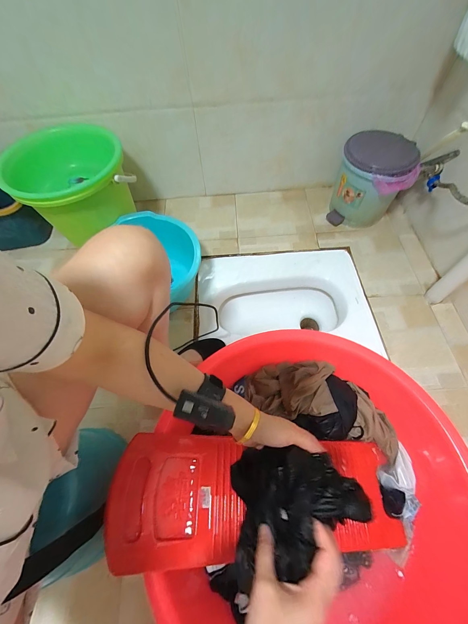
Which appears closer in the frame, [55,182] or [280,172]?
[55,182]

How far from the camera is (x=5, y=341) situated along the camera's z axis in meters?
0.19

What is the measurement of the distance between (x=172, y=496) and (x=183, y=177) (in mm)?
1053

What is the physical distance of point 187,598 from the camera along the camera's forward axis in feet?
1.52

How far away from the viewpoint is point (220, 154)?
92.8cm

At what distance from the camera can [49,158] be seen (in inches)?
32.45

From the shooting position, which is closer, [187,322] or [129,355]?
[129,355]

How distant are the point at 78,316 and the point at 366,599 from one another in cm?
70.2

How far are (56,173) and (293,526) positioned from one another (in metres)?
1.12

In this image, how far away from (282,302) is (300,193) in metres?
0.47

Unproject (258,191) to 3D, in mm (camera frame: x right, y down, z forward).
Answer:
(107, -522, 1095)

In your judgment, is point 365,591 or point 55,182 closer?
point 365,591

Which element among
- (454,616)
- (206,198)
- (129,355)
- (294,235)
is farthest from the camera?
(206,198)

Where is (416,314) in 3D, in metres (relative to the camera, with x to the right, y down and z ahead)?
(0.572, 0.007, 0.797)

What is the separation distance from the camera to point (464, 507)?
45.1cm

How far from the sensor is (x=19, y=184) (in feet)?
2.83

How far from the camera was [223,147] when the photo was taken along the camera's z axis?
2.956 ft

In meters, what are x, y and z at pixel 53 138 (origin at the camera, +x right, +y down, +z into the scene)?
(-0.569, -0.546, 0.800)

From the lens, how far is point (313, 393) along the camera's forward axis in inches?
23.13

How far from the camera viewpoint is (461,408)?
671 millimetres

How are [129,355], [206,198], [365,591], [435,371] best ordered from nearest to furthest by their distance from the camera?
1. [129,355]
2. [365,591]
3. [435,371]
4. [206,198]

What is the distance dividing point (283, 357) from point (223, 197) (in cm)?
77.2

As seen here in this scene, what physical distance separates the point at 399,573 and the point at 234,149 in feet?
3.96
